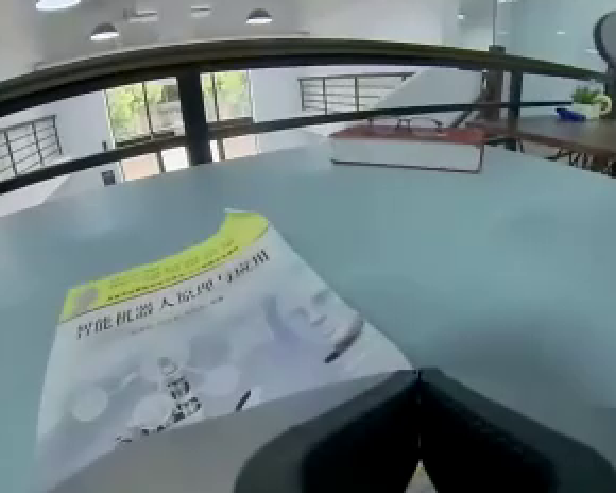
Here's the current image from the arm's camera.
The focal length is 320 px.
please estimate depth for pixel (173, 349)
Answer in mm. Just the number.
209
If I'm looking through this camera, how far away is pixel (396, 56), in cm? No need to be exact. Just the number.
93
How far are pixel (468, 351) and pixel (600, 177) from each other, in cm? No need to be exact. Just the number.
49
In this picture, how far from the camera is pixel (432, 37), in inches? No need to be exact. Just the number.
138
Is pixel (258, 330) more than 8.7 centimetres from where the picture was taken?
yes
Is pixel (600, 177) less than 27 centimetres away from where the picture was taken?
no
